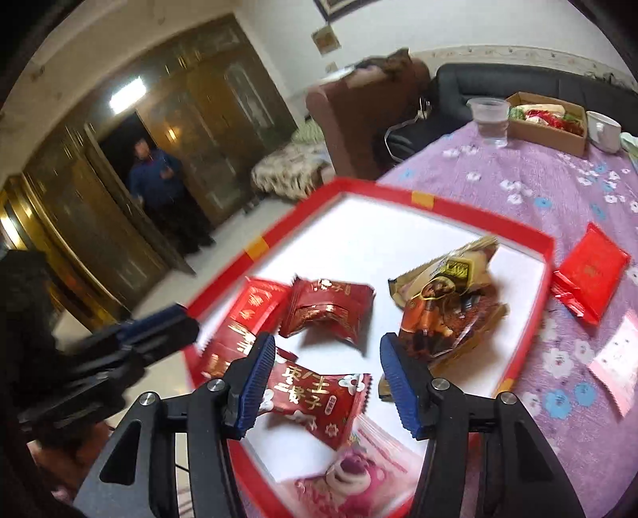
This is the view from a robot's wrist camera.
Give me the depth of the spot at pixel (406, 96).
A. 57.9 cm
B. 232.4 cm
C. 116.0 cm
C
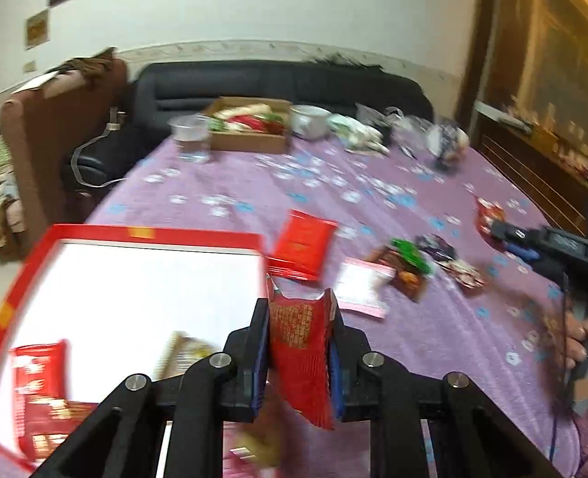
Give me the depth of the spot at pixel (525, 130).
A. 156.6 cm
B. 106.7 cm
B
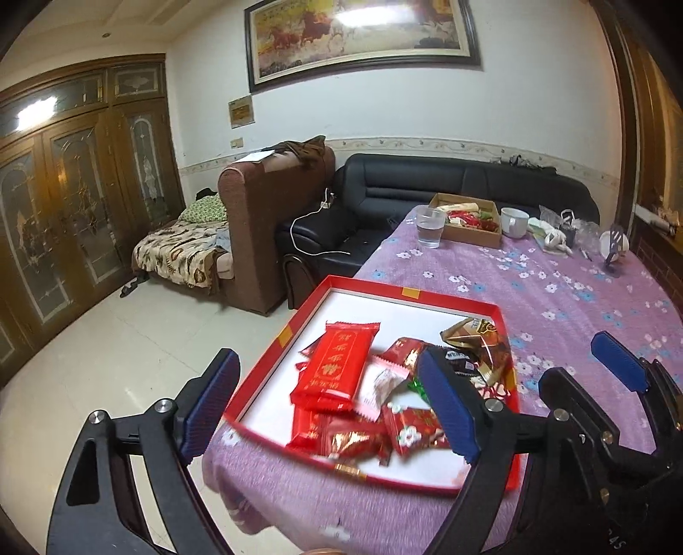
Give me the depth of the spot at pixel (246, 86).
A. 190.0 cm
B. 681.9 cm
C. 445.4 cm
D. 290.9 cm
A
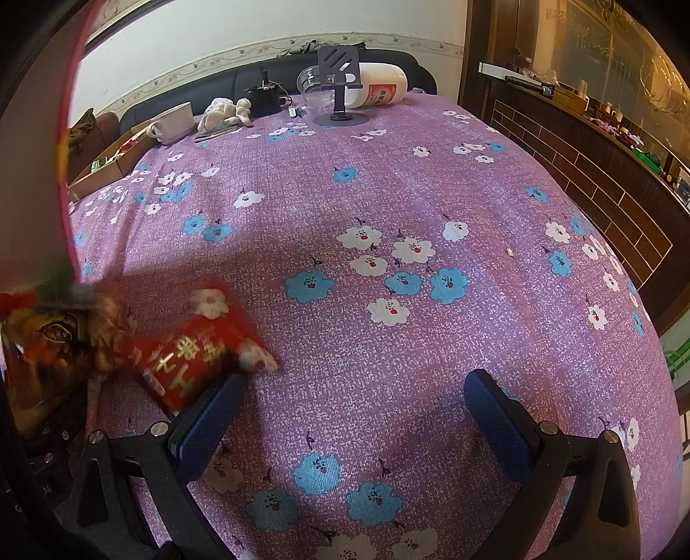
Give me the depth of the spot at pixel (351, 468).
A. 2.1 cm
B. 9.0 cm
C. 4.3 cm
B
